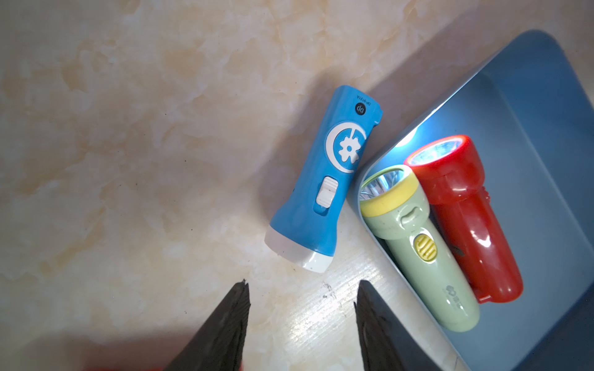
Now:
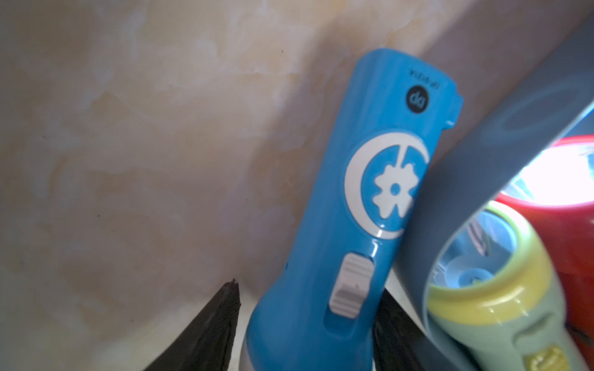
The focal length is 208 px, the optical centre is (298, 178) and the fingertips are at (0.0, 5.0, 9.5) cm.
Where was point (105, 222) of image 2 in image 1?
[188, 165]
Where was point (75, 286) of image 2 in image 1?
[163, 202]
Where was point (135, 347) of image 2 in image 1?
[191, 248]
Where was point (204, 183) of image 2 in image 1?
[247, 148]
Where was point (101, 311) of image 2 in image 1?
[174, 220]
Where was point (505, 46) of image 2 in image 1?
[415, 90]
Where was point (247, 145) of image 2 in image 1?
[273, 129]
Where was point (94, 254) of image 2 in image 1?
[178, 184]
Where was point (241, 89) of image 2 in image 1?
[273, 100]
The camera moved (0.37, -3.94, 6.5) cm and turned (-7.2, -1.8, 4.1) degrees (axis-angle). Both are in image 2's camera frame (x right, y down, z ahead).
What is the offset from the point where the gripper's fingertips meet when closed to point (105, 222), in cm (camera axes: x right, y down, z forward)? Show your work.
In image 1: (188, 165)
Lens distortion: small
Corrected for the turn = (188, 165) rotated by (7.2, 1.8, -4.1) degrees = (193, 147)
Shift in x = 193 - 105 = 88 px
Pixels from centre = 193 - 298 = -105 px
Depth = (focal length × move right - pixels from centre × move ahead) / shift = (208 × 0.37 - (-105) × 6.5) / 88 = (76.96 - (-682.5)) / 88 = 759.46 / 88 = 8.6 cm
Right of the camera ≈ -8.1 cm
Down from the camera ≈ 1.7 cm
From the fingertips = (right, down, depth) - fingertips = (-8.1, 1.7, 8.6) - (0.0, 5.0, 9.5) = (-8.1, -3.3, -0.9) cm
Between the fingers? no
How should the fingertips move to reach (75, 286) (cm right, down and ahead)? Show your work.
In image 1: (163, 202)
Lens distortion: small
Corrected for the turn = (163, 202) rotated by (7.2, 1.8, -4.1) degrees = (174, 185)
Shift in y = 185 - 286 = -101 px
Pixels from centre = 185 - 178 = 7 px
Depth = (focal length × move down - pixels from centre × move ahead) / shift = (208 × (-3.94) - 7 × 6.5) / (-101) = (-819.52 - 45.5) / (-101) = -865.02 / (-101) = 8.6 cm
Right of the camera ≈ -9.3 cm
Down from the camera ≈ 4.2 cm
From the fingertips = (right, down, depth) - fingertips = (-9.3, 4.2, 8.6) - (0.0, 5.0, 9.5) = (-9.3, -0.8, -0.9) cm
Between the fingers? no
